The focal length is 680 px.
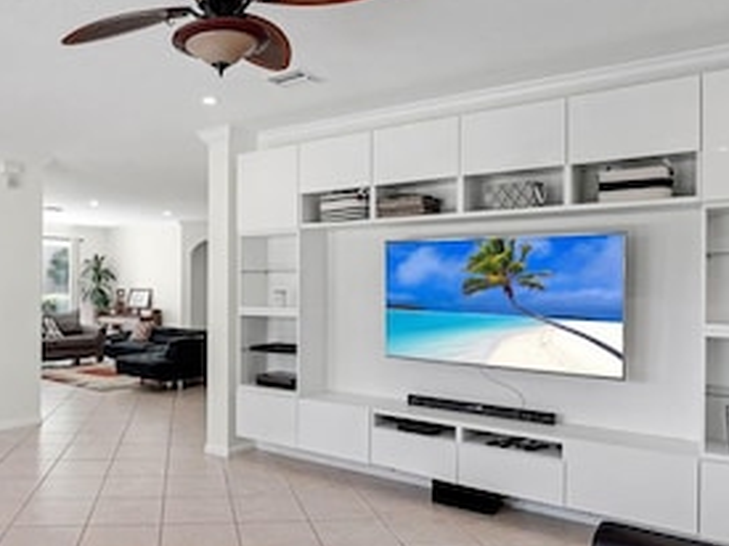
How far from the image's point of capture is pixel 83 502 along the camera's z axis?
3904 mm

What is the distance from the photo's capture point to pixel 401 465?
14.4 ft

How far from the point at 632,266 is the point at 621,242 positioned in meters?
0.22

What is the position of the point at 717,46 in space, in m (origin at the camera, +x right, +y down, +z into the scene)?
(1.63, -1.09, 3.77)

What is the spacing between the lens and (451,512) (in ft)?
13.6

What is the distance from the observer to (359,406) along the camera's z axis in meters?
4.55

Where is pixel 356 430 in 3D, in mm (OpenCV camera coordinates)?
(-96, 1036, 4530)

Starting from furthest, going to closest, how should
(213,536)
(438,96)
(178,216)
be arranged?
1. (178,216)
2. (438,96)
3. (213,536)

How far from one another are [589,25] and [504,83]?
846 mm

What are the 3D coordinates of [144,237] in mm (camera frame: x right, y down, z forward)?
(-4367, -698, 12824)

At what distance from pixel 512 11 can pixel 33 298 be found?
475 cm

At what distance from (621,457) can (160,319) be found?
991cm

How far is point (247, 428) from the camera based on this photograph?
498 centimetres

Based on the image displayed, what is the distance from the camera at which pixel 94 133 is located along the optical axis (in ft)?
16.3

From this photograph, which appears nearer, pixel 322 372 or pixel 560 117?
pixel 560 117

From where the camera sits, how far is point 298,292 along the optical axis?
4.97m

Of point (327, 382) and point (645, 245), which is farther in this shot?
point (327, 382)

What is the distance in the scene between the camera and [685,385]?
157 inches

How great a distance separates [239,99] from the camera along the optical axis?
4.29m

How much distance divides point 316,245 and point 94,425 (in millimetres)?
2929

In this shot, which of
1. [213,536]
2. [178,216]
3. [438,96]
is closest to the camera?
[213,536]

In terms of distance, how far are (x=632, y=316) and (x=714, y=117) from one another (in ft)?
3.54

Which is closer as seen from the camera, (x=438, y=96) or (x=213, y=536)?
(x=213, y=536)
